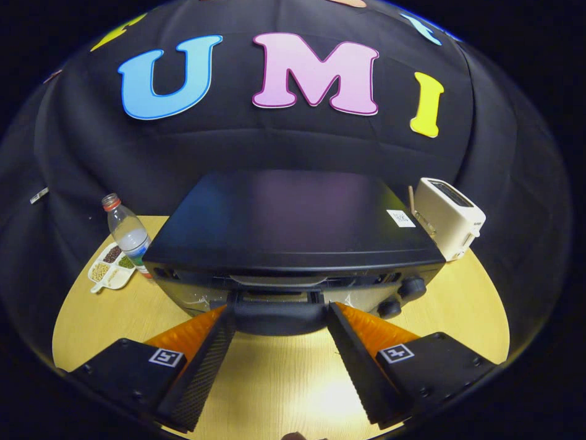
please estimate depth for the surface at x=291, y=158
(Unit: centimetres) 59.2cm
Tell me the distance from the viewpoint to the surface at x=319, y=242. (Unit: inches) 6.6in
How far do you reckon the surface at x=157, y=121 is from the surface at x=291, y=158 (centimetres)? 46.9cm
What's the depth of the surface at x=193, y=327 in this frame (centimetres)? 9.5cm
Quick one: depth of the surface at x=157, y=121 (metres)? 0.446m
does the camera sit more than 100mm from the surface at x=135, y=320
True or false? true
